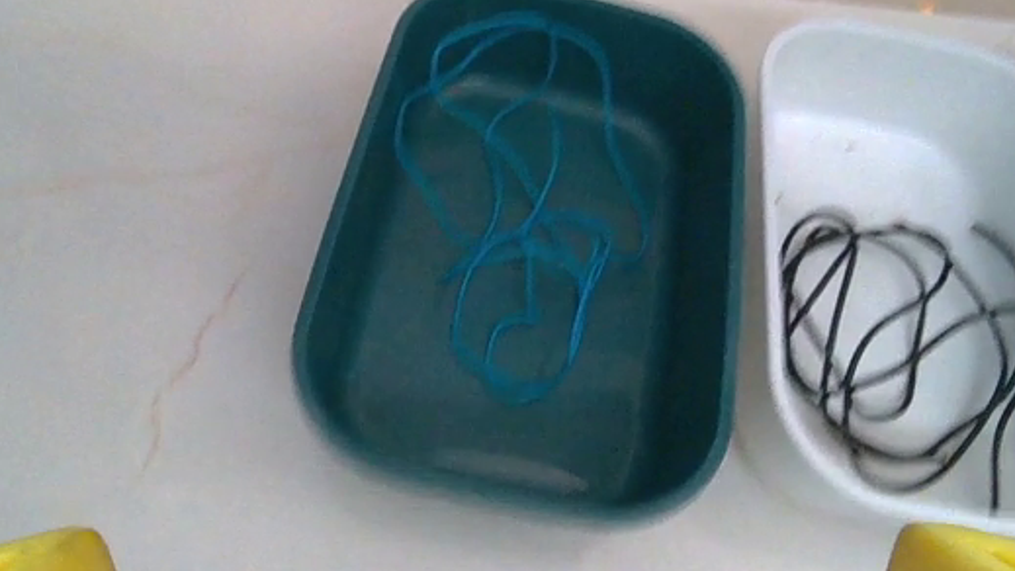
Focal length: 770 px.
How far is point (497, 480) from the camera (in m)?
0.325
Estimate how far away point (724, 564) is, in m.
0.324
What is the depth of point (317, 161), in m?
0.384
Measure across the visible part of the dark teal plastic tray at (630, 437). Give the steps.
Actual span ≈ 16.3 cm
Edges: (338, 200), (739, 295)
Apparent span = √((739 - 338)² + (295 - 200)²) = 412 px
